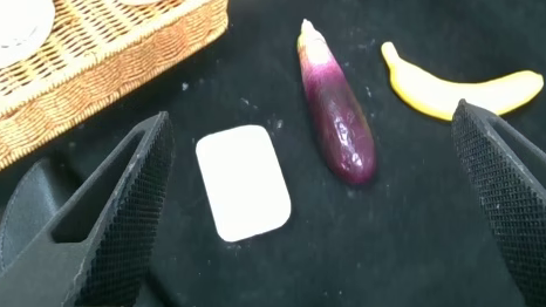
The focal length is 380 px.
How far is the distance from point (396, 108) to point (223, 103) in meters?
0.171

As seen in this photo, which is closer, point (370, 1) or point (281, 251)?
point (281, 251)

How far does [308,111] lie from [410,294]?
177 millimetres

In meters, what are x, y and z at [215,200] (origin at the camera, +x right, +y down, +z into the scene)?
(-0.043, 0.035, 0.287)

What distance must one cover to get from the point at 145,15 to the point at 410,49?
0.898ft

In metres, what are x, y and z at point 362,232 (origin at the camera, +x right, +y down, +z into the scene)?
(0.076, 0.066, 0.321)

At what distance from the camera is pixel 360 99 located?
368 millimetres

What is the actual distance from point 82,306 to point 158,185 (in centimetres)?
4.6

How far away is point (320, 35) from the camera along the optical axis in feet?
1.176

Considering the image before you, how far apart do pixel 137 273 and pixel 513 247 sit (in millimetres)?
93

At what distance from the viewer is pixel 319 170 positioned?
33.3 centimetres

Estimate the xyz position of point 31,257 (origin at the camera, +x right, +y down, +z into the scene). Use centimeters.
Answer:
(-4.6, 2.0, 7.4)

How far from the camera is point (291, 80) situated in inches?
14.14

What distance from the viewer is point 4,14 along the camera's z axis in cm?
28.4

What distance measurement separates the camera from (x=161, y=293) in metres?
0.278

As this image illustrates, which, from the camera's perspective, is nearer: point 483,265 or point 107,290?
point 107,290

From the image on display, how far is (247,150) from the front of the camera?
0.996ft

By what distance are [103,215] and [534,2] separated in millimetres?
580

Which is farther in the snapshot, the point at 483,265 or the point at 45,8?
the point at 483,265

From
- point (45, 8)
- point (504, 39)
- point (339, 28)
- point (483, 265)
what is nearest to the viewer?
point (45, 8)

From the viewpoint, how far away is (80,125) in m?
0.306

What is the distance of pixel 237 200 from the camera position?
289mm

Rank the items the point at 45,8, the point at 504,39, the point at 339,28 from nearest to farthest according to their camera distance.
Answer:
the point at 45,8, the point at 339,28, the point at 504,39
